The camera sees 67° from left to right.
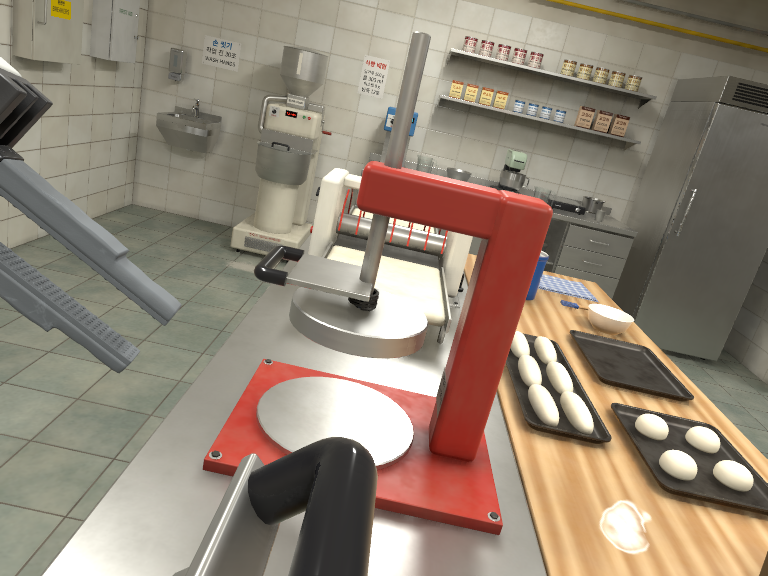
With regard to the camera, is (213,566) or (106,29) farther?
(106,29)

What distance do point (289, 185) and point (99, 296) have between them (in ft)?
5.54

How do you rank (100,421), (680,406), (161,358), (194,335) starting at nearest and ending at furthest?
1. (680,406)
2. (100,421)
3. (161,358)
4. (194,335)

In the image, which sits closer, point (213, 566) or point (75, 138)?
point (213, 566)

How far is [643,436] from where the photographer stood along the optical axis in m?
1.23

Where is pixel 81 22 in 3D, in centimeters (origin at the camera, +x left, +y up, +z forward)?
(187.9, 164.9, 361.6)

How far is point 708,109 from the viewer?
4.02 metres

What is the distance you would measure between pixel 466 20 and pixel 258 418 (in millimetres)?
4385

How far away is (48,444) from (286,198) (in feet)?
9.03

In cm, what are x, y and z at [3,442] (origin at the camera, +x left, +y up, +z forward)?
(131.8, -53.5, 201.6)

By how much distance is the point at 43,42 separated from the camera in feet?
10.84

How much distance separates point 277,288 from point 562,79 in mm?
3787

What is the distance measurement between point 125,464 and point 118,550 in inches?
60.18

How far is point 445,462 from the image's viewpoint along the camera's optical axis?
0.95m

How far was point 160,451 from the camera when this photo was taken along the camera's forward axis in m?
0.85

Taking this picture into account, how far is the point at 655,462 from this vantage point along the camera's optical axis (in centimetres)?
113.8

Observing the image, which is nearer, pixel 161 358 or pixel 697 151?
pixel 161 358

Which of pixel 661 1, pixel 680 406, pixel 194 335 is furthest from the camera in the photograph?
pixel 661 1

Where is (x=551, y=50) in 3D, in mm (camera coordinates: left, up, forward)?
(-1323, 1876, 4599)

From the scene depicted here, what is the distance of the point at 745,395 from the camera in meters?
4.04

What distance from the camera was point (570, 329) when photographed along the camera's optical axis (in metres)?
1.81

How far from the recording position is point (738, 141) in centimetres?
397.0

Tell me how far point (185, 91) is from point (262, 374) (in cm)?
440.0
